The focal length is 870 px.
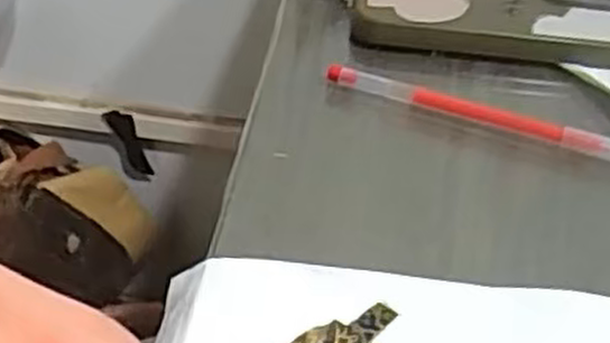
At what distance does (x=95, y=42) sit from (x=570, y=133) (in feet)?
1.84

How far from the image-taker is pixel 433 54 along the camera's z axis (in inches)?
16.60

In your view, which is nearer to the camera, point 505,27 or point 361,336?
point 361,336

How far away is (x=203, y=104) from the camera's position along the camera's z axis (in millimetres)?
866

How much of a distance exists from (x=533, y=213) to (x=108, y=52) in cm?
56.5

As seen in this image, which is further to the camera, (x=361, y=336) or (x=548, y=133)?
(x=548, y=133)

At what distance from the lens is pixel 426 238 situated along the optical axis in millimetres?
359

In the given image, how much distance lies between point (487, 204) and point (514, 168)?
2.1cm

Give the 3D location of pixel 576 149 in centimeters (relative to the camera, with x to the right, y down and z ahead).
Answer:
(11.7, -0.9, 37.2)

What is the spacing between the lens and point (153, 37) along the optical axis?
818mm

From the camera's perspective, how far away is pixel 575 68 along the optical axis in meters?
0.42

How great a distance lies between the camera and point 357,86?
39.7 centimetres

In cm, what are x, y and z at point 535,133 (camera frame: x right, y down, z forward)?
(9.9, -1.6, 37.4)

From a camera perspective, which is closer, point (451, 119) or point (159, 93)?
point (451, 119)

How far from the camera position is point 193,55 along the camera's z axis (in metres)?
0.83

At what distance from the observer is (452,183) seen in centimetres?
37.2

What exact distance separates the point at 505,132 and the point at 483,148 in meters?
0.01

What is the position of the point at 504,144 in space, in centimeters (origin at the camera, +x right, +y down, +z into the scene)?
(8.7, -1.2, 37.8)

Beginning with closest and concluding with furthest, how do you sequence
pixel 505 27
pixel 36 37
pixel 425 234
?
pixel 425 234 → pixel 505 27 → pixel 36 37

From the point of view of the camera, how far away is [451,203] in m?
0.37

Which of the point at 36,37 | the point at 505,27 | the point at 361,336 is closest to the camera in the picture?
the point at 361,336

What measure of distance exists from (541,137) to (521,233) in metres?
0.04

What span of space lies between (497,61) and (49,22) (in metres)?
0.52
